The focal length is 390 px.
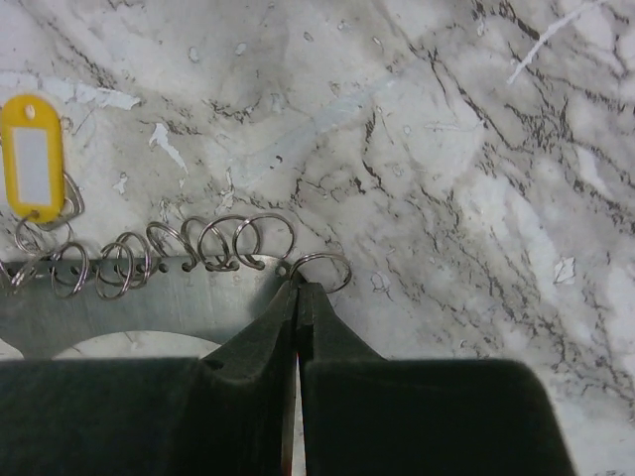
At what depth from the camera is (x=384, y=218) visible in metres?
0.146

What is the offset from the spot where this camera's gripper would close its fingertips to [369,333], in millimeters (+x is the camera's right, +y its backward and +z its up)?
(27, -11, -20)

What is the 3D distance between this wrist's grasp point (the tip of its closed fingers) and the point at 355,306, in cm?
2.4

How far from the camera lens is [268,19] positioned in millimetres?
131

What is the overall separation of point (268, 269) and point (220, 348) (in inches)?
2.87

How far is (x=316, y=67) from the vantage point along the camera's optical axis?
13.4 centimetres

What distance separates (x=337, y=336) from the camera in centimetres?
9.1

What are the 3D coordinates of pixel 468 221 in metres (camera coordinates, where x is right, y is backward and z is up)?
(0.055, -0.143, 0.007)

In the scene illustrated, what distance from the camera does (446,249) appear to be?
14.7cm

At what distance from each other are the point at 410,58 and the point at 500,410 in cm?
12.5

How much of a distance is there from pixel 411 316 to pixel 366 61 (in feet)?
0.316

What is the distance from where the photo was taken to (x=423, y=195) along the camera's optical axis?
142 millimetres

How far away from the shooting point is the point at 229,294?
161 millimetres

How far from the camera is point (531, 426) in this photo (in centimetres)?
3.1

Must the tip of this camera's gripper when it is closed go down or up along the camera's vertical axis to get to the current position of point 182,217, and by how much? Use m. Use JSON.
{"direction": "up", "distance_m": 0.027}

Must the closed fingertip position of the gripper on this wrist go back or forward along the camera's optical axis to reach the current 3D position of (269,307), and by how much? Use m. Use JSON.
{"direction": "back", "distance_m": 0.036}

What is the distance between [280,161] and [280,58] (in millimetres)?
35

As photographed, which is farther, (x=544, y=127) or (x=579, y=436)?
(x=579, y=436)

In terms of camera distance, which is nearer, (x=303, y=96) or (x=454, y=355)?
(x=303, y=96)

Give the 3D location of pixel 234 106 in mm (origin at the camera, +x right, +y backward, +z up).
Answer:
(-31, -140, 48)

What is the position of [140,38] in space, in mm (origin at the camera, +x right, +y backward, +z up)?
(-64, -137, 72)

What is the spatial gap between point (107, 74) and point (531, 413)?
16.4 cm

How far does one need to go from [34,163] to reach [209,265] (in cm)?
7.8

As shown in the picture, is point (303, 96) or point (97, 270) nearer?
point (303, 96)

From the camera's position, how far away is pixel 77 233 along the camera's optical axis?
16.1 cm
